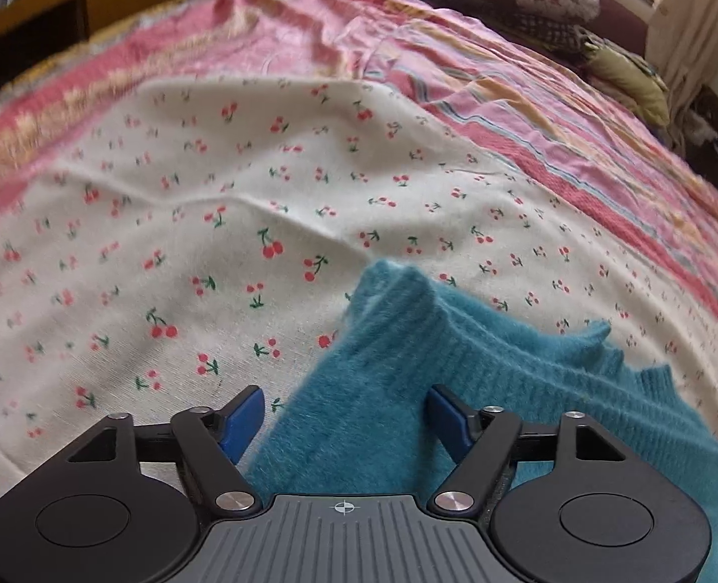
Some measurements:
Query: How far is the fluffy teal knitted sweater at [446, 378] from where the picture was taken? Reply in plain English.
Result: The fluffy teal knitted sweater at [446, 378] sits 13.4 cm from the camera.
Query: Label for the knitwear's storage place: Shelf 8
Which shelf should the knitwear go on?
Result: The knitwear should go on shelf 8.
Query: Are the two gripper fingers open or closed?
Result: open
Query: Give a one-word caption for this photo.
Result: Laundry
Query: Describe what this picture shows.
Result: A black two-fingered gripper is held over a fuzzy teal knitted item lying on a white cherry-print cloth, with colorful patterned fabric behind it.
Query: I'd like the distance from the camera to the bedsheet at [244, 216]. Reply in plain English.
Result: Relative to the camera, the bedsheet at [244, 216] sits at a depth of 20.5 cm.
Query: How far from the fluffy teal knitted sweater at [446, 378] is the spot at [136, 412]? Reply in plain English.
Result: The spot at [136, 412] and the fluffy teal knitted sweater at [446, 378] are 14.1 cm apart.
